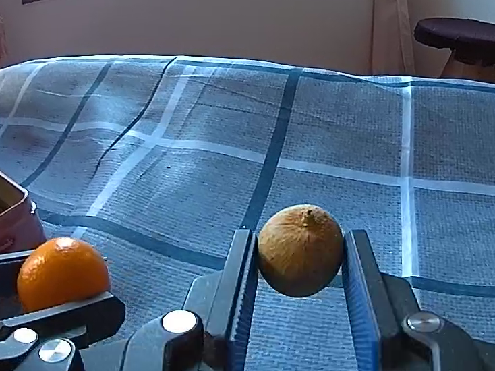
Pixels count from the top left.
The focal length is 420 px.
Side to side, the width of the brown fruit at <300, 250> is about 0.024m.
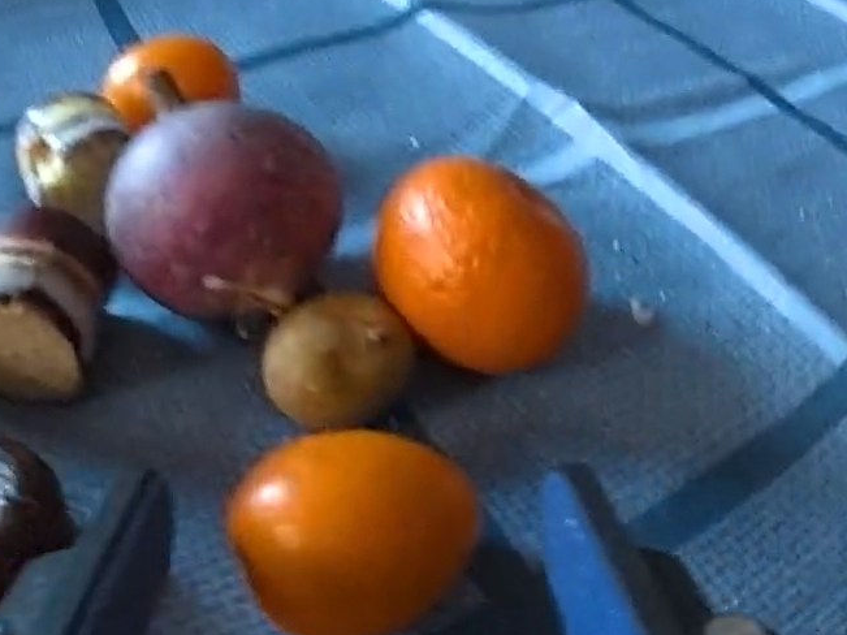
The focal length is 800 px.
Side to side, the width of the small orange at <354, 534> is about 0.038m.
